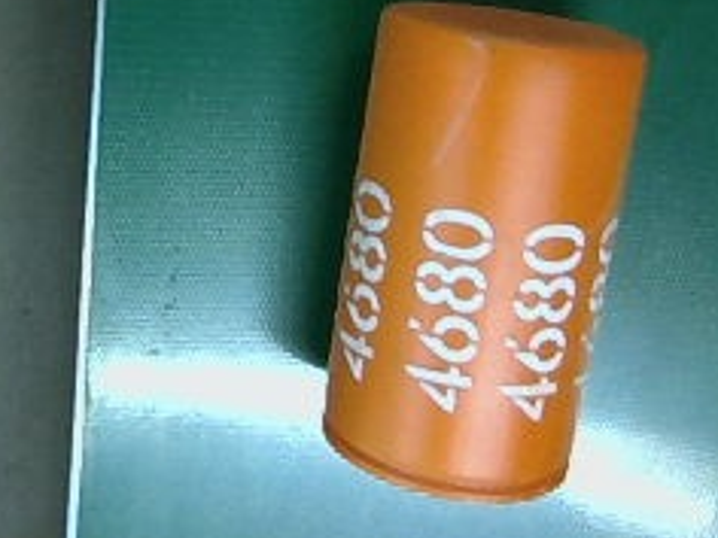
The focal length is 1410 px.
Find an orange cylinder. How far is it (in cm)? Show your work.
Location: (497, 141)
Endpoints: (349, 232), (605, 273)
Span in the image = √((605 - 349)² + (273 - 232)²) = 259 px
True span ≈ 4.3 cm
Distance = focal length · true span / span in the image = 1410 · 4.3 / 259 = 23.4 cm
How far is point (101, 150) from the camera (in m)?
0.265
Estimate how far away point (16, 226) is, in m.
0.337
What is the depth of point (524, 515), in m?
0.281
